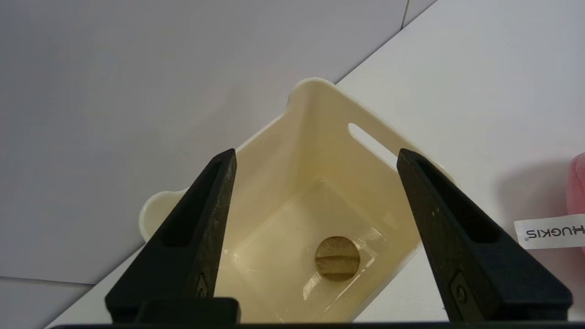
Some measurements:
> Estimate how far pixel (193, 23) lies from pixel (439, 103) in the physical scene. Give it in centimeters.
24.7cm
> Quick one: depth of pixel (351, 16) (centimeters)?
Approximately 25.2cm.
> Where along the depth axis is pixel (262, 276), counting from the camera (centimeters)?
Maybe 24.9cm.
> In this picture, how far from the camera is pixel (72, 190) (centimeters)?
Approximately 17.1cm.
